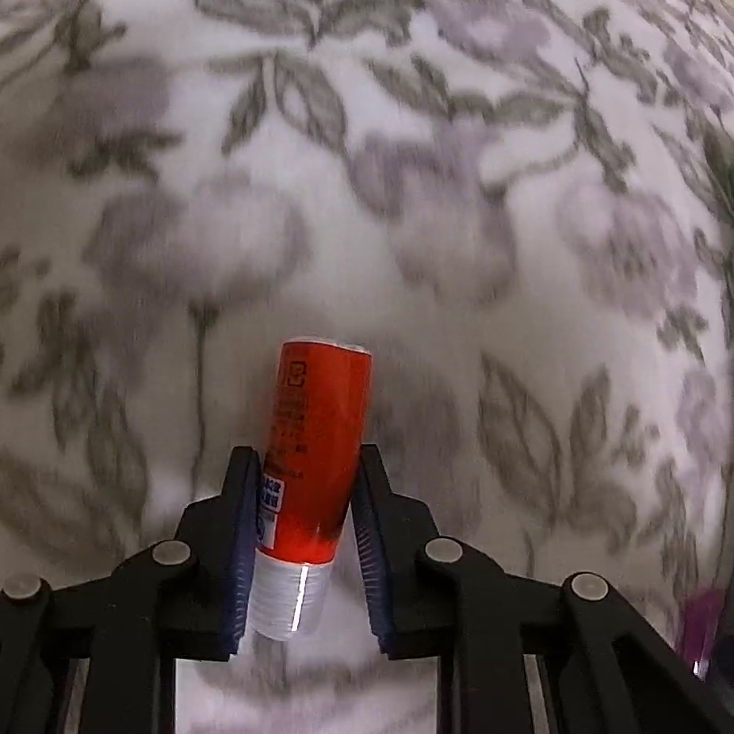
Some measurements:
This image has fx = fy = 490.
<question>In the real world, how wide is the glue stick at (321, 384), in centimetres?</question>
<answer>2.1 centimetres</answer>
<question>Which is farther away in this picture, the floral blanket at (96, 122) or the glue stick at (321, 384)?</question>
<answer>Farther: the floral blanket</answer>
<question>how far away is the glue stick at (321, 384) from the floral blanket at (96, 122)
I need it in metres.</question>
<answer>0.115 metres or so.</answer>
